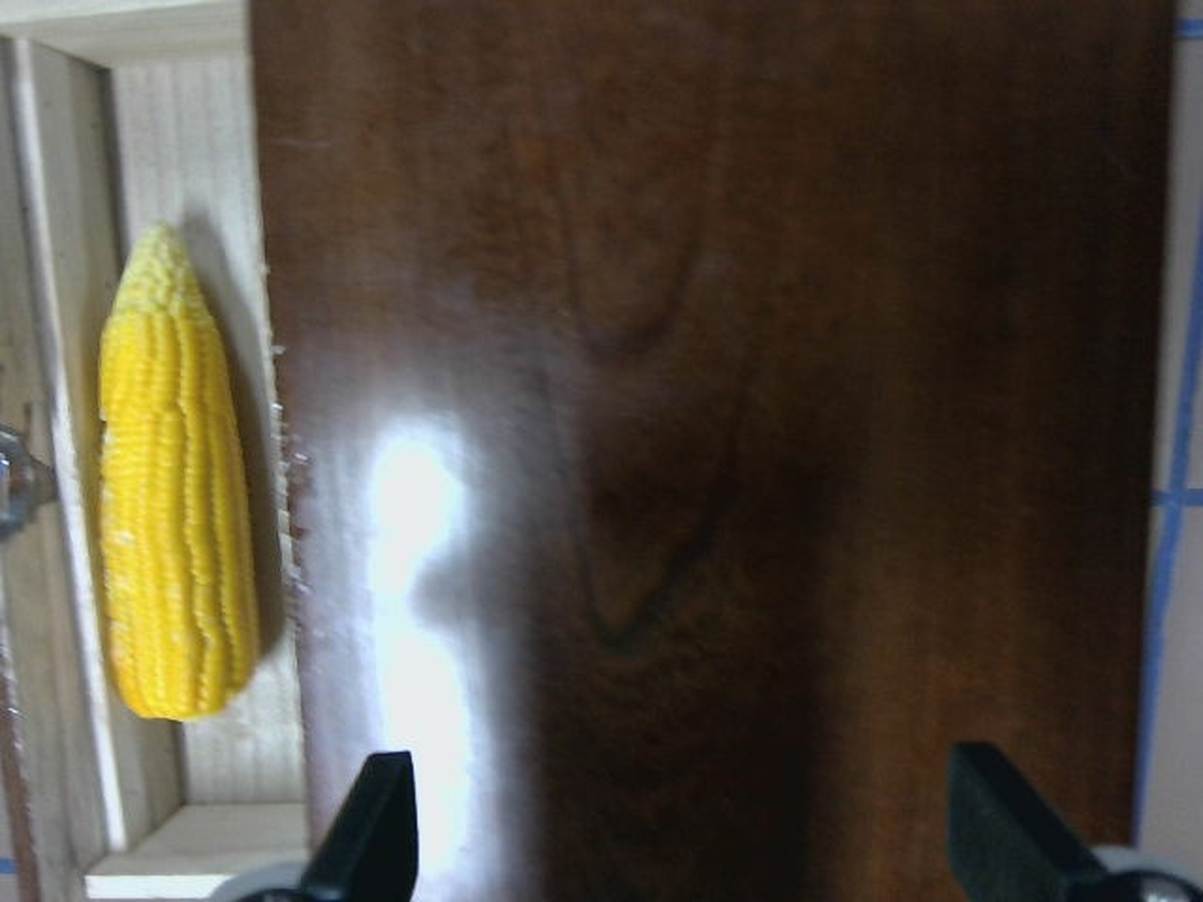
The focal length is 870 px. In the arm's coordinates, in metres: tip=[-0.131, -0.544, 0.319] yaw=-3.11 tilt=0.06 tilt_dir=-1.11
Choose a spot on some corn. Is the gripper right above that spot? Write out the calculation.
Corn: pixel (181, 630)
Going straight down, the gripper lands at: (659, 621)
Offset right in the picture: about -0.175 m
Offset up in the picture: about -0.012 m
Picture right, in the arm's axes = (cos(yaw), sin(yaw)) = (cos(-3.11), sin(-3.11)) = (-1.000, -0.032)
Picture up, in the arm's axes = (-sin(yaw), cos(yaw)) = (0.032, -1.000)
Move = offset right * picture right + offset up * picture up = -0.175 * (-1.000, -0.032) + (-0.012) * (0.032, -1.000) = (0.175, 0.018) m
New position = tip + move = (-0.131, -0.544) + (0.175, 0.018) = (0.044, -0.526) m
Distance to move = sqrt(0.175^2 + 0.018^2) = 0.176 m
Lined up (within 0.02 m)? 0.176 >= 0.02, so no
